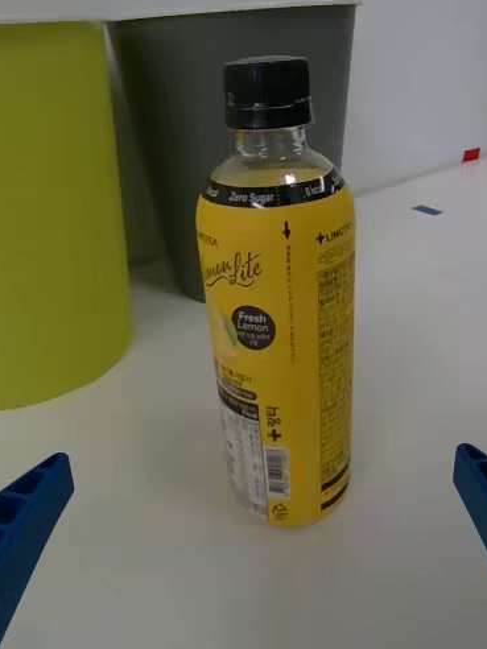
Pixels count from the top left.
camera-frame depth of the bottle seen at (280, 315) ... 0.193 meters
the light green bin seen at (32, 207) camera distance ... 0.298 meters
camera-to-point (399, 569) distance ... 0.225 meters
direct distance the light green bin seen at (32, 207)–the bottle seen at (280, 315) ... 0.181 meters
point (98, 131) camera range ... 0.324 meters
